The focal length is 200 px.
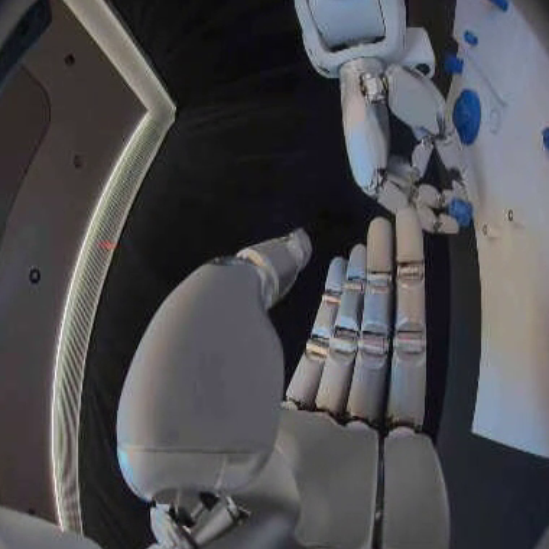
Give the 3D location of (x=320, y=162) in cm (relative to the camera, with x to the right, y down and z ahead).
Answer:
(17.5, -35.1, 71.5)

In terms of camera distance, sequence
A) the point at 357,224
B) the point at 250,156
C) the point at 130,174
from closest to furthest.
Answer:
the point at 357,224, the point at 250,156, the point at 130,174

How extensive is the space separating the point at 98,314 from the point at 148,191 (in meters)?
0.712

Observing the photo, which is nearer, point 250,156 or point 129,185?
point 250,156

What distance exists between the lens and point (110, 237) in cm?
102.9

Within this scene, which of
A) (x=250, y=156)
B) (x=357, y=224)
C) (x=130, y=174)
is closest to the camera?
(x=357, y=224)

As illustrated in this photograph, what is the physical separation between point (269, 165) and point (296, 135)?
17.7 centimetres

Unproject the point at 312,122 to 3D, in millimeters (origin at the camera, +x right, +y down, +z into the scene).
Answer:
(173, -562, 801)

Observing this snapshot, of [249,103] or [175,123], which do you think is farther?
[175,123]

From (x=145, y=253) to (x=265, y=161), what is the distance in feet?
2.345

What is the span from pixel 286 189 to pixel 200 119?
95.1 cm

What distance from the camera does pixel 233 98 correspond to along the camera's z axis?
1114mm

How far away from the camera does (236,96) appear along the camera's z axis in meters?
1.116

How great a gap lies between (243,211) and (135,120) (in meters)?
1.175

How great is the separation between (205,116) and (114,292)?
1.083 metres

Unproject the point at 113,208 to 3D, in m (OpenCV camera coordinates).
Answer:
(-1.063, -0.372, 1.029)

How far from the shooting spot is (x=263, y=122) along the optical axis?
915 mm

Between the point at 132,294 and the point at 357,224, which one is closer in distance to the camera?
the point at 357,224

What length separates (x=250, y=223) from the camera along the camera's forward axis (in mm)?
733

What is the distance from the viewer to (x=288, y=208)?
697mm

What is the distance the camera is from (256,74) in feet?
3.726

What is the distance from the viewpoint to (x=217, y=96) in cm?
121.9

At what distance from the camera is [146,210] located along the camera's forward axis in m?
1.038
